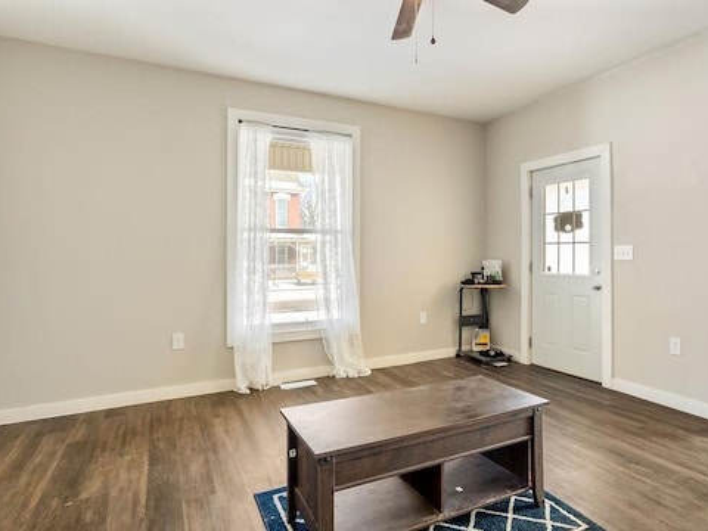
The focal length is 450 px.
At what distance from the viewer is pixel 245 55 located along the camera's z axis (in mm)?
3548

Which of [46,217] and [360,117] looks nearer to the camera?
[46,217]

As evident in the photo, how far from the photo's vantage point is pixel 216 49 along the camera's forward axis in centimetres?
347

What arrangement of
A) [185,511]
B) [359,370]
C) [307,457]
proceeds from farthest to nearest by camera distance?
[359,370]
[185,511]
[307,457]

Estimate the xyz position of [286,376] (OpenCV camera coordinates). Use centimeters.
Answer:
(-61, 103, 421)

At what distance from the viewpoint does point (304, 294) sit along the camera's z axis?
4.30m

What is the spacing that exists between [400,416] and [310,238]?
2.64 m

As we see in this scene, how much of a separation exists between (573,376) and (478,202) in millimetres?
2182

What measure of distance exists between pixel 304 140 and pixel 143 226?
1568 mm

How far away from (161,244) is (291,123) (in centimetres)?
155

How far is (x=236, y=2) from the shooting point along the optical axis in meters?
2.83

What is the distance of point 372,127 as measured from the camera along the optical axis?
4.56 meters

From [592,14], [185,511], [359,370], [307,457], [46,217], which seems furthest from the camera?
[359,370]

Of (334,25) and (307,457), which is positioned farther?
(334,25)

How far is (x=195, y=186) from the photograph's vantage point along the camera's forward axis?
3910mm

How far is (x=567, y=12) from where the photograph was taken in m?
2.74

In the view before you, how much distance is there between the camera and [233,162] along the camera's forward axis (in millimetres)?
3999

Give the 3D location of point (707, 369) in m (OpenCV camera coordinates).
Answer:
(2.51, 0.74, 2.95)

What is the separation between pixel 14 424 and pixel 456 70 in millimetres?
4250

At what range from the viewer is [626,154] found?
3502 mm

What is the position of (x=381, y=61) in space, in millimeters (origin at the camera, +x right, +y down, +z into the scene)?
(226, -1626, 3548)

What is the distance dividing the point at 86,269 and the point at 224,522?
2.42 meters
